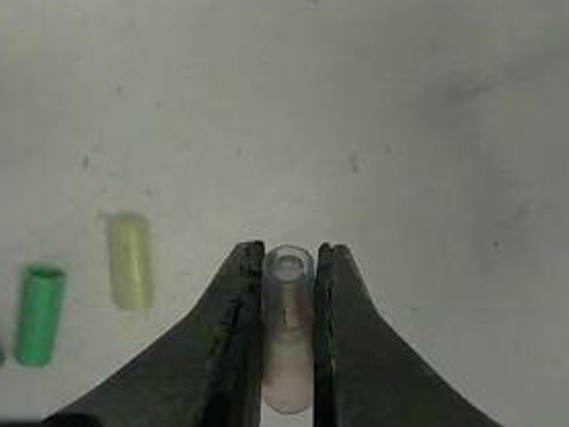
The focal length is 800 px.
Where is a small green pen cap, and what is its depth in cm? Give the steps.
Pixel: (42, 284)
Edges: (33, 366), (46, 265)
Span in pixels = √((46 − 33)² + (366 − 265)²) = 102 px
Physical span ≈ 3.4 cm
Distance from the camera = focal length × physical span ÷ span in pixels = 800 × 3.4 ÷ 102 = 26.7 cm
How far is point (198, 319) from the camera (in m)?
0.102
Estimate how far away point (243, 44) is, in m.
0.295
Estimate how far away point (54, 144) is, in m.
0.270
